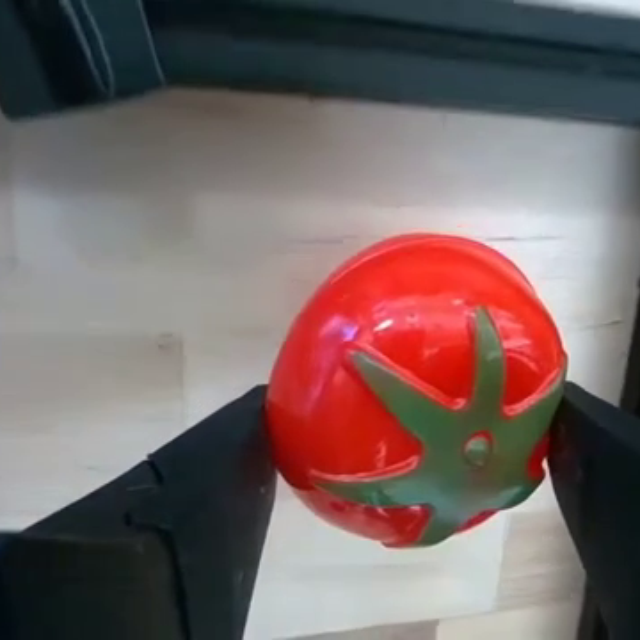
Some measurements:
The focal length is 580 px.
Looking through the camera, the green star-shaped calyx is about 3 in away.
